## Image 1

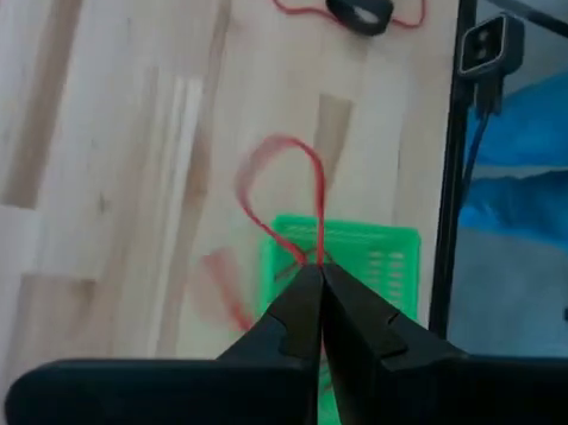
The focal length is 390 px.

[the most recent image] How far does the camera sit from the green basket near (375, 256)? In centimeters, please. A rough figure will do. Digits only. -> 31
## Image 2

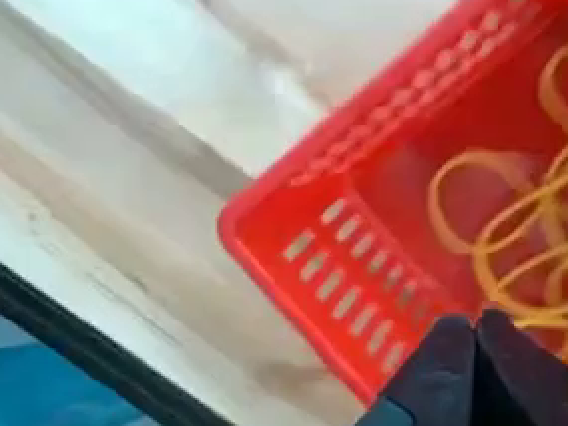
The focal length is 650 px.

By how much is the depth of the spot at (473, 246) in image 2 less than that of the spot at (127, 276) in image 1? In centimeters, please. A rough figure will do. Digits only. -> 6
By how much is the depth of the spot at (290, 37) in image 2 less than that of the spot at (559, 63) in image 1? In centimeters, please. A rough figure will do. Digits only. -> 143
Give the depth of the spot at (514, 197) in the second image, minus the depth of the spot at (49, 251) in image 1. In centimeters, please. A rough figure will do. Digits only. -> -5
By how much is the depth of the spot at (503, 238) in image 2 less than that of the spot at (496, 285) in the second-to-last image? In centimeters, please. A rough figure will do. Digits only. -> 122
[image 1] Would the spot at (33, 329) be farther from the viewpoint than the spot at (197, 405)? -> Yes
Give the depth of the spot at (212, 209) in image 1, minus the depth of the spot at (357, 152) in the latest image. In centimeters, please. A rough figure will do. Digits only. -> 9
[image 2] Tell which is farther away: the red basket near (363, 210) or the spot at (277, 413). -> spot at (277, 413)
